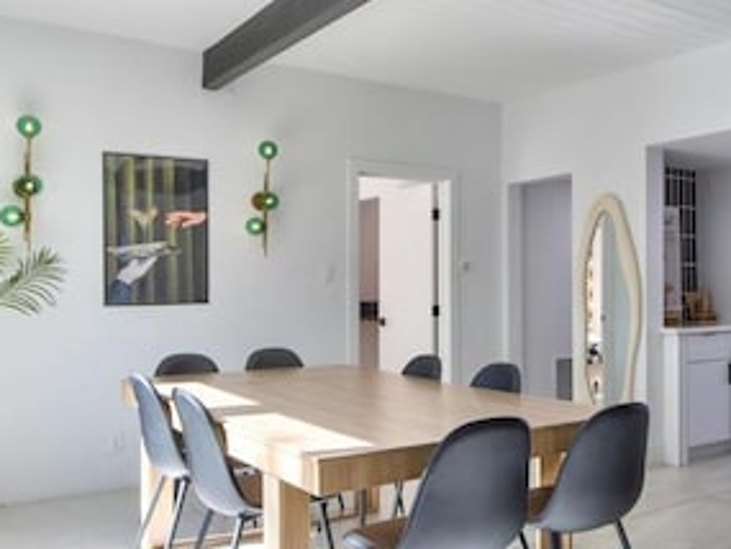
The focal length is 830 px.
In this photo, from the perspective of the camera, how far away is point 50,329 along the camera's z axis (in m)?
4.99

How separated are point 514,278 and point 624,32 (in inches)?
94.1

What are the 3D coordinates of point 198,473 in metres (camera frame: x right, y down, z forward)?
(-0.52, 0.65, 2.83)

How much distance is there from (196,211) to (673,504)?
3315 millimetres

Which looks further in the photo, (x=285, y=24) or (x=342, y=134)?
(x=342, y=134)

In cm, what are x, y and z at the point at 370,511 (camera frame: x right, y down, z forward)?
(5, 120, 424)

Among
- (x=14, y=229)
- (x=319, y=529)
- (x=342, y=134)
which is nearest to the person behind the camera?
(x=319, y=529)

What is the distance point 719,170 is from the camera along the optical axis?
5.94 m

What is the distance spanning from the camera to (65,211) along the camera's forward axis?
5036mm

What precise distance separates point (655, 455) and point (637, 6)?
9.55 feet

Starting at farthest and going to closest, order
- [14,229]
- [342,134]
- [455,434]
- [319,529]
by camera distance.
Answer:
[342,134] > [14,229] > [319,529] > [455,434]

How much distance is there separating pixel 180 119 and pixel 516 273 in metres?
2.72

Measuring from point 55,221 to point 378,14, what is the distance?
215 cm

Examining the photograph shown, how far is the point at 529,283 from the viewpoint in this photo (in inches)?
259

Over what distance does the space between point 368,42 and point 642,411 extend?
3.30 m

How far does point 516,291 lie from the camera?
6441mm

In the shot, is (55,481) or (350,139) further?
(350,139)

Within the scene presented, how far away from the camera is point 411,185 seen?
6.73 meters

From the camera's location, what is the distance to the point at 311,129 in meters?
5.74

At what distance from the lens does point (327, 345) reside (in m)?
5.78

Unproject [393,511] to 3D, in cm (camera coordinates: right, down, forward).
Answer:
(16, 121, 426)

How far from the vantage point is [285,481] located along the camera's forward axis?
235cm

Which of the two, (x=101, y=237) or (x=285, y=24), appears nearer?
(x=285, y=24)
